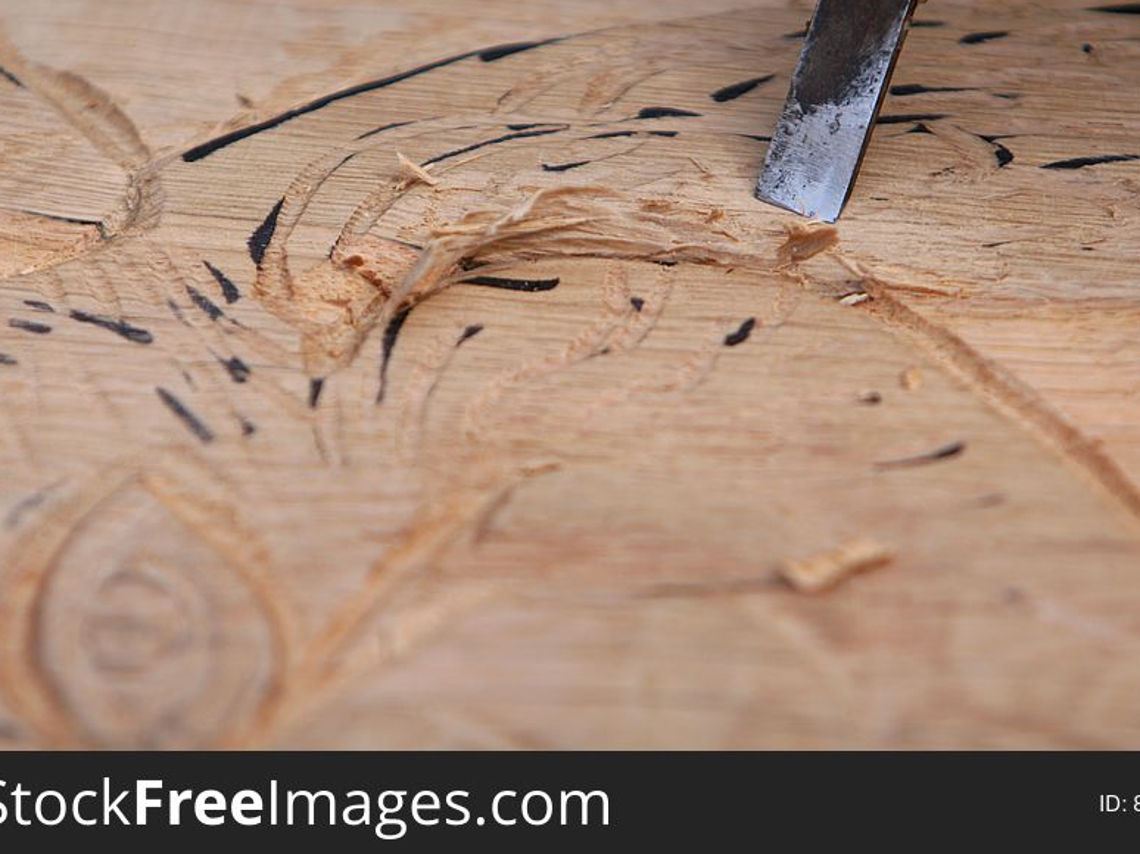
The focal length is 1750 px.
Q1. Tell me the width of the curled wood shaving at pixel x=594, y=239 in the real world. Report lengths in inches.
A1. 0.6 inches

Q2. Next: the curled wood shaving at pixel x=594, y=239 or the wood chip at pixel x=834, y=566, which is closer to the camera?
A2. The wood chip

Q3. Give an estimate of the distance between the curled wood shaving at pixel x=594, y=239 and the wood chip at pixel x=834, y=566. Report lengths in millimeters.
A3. 98 millimeters

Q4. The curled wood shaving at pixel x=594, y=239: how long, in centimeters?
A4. 8.6 centimeters

